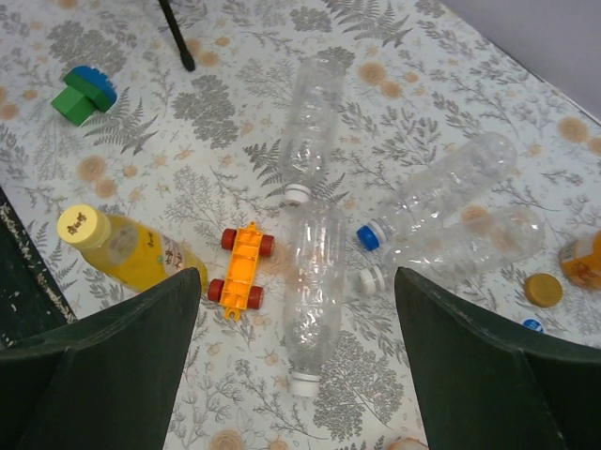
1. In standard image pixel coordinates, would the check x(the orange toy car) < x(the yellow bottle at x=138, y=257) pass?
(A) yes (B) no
B
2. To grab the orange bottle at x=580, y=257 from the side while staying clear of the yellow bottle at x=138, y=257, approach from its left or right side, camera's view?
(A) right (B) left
A
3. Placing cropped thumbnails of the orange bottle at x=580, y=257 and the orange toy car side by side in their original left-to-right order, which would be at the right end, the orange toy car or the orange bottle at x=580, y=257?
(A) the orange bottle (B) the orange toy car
A
